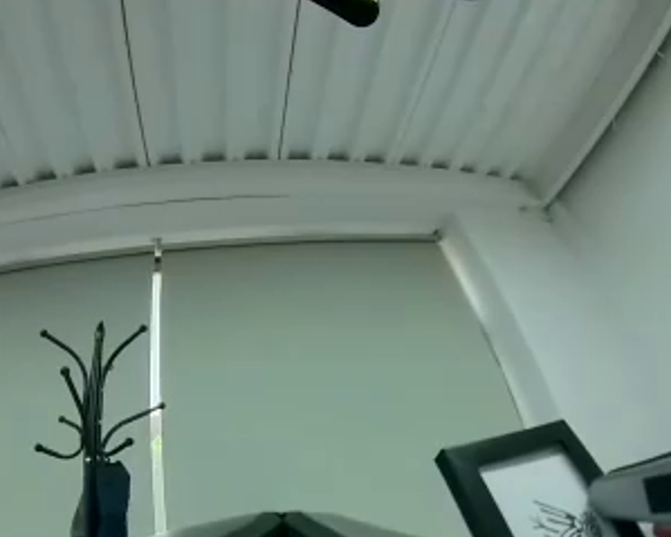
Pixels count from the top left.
- For this image, is the point at <353, 149> less than 0.87 m away from the camera?
- No.
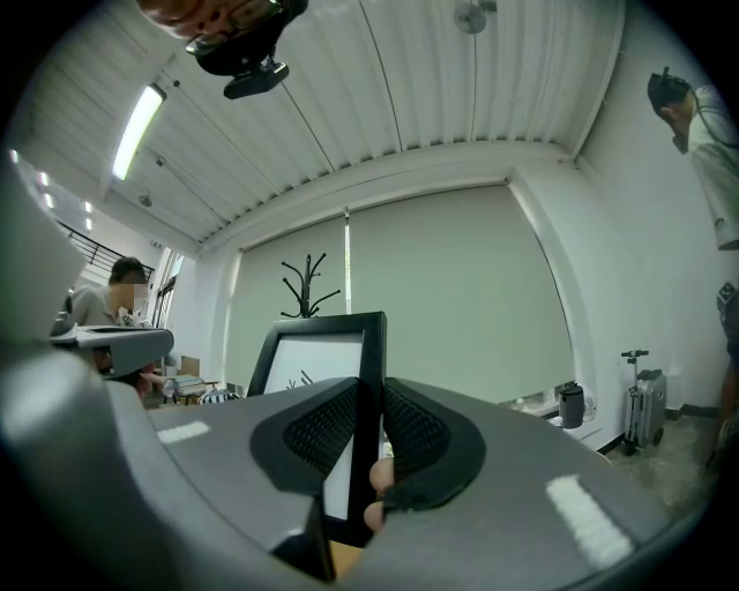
- For this image, is the point at <398, 285> less than 0.57 m away from the camera?
- No.
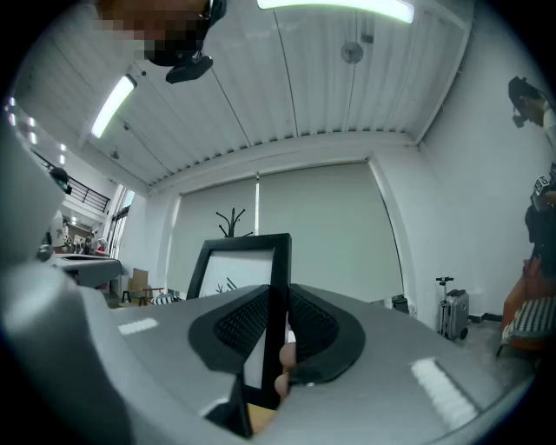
- For this image, is the point at <221, 187> less than 5 m away from the camera?
- Yes.
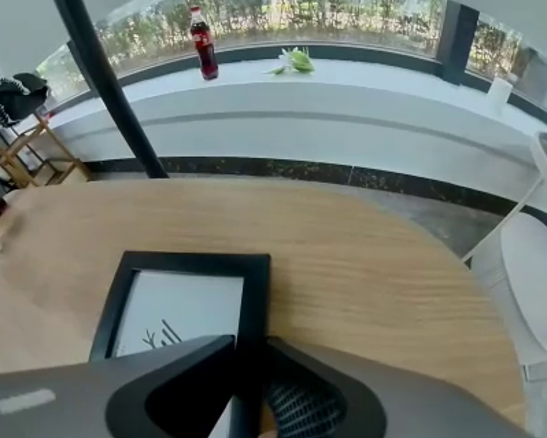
- For this image, is the point at <229, 195> less than 0.32 m away from the camera?
- Yes.
